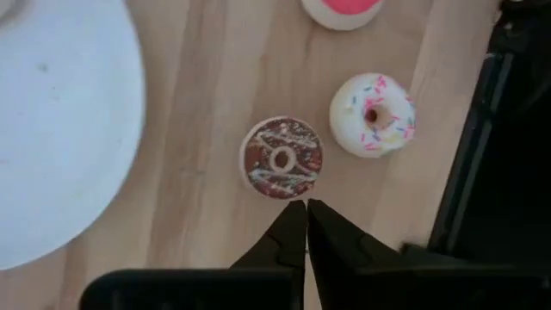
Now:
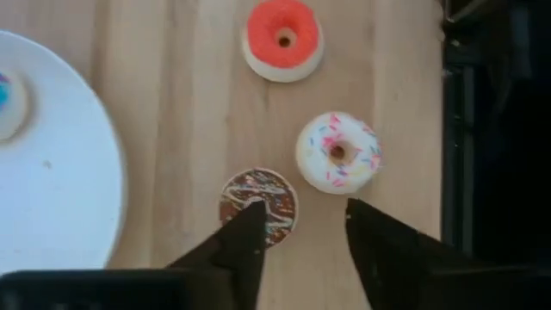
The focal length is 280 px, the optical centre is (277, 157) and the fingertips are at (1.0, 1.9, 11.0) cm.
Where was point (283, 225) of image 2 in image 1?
[309, 179]
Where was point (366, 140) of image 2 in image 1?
[405, 110]
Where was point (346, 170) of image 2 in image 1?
[380, 135]
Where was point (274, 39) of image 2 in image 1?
out of view
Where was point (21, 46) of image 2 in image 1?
out of view
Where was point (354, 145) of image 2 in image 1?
[392, 112]
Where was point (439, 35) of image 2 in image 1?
[493, 15]
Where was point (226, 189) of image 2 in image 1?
[257, 134]
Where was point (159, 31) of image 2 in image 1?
out of view
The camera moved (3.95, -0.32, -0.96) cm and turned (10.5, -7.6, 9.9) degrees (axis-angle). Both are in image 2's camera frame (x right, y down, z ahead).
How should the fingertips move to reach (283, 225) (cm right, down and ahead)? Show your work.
Same point in image 1: (309, 179)
Lens distortion: small
With the camera's turn undone = (309, 179) rotated by (-10.5, 7.6, -9.9) degrees = (357, 223)
Disparity in x = 357 − 283 = 74 px
Pixels from centre = 357 − 277 = 80 px
Depth = (focal length × move right − pixels from centre × move ahead) / disparity = (280 × 3.95 − 80 × (-0.96)) / 74 = (1106 − (-76.8)) / 74 = 1182.8 / 74 = 16.0 cm
Right of the camera = (x − centre x) × depth / focal length = (283 − 277) × 16.0 / 280 = 0.3 cm
Down from the camera = (y − centre y) × depth / focal length = (225 − 157) × 16.0 / 280 = 3.9 cm
Offset = (right, down, depth) − fingertips = (0.3, 3.9, 16.0) − (1.0, 1.9, 11.0) = (-0.7, 2.0, 5.0) cm
Between the fingers? no
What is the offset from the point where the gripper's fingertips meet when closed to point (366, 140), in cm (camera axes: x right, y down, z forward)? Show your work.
Same point in image 1: (405, 110)
Lens distortion: small
With the camera's turn undone = (405, 110) rotated by (-10.5, 7.6, -9.9) degrees = (443, 135)
Disparity in x = 443 − 366 = 77 px
Pixels from centre = 443 − 277 = 166 px
Depth = (focal length × move right − pixels from centre × move ahead) / disparity = (280 × 3.95 − 166 × (-0.96)) / 77 = (1106 − (-159.36)) / 77 = 1265.36 / 77 = 16.4 cm
Right of the camera = (x − centre x) × depth / focal length = (366 − 277) × 16.4 / 280 = 5.2 cm
Down from the camera = (y − centre y) × depth / focal length = (140 − 157) × 16.4 / 280 = -1.0 cm
Offset = (right, down, depth) − fingertips = (5.2, -1.0, 16.4) − (1.0, 1.9, 11.0) = (4.2, -2.9, 5.4) cm
Between the fingers? no
